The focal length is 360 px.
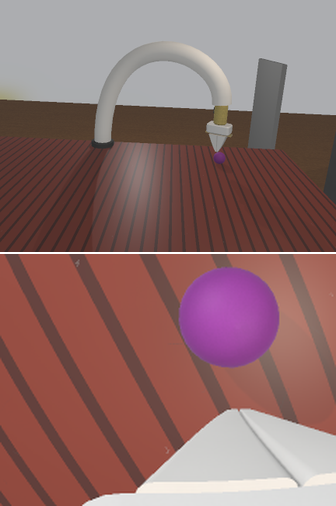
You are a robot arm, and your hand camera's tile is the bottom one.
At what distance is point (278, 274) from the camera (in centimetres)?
16.7

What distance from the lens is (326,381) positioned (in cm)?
18.5

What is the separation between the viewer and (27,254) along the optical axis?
16.6 centimetres

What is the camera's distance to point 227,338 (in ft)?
0.442

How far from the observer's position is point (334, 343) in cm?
17.8

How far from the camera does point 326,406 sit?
0.189 metres

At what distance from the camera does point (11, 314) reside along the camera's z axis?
17.5 cm

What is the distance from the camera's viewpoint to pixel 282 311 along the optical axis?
0.567ft
